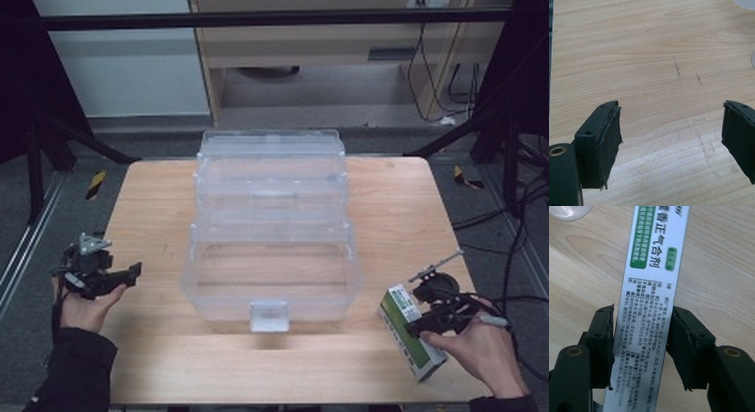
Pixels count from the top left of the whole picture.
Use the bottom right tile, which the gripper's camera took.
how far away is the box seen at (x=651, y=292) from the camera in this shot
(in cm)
~9.4 cm
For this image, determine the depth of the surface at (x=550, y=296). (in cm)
~17.8 cm
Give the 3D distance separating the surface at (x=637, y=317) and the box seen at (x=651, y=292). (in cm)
~1.4 cm
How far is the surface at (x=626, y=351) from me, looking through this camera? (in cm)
~9.4 cm
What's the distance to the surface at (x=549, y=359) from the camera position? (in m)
~0.180 m
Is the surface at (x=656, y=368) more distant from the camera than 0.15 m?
No
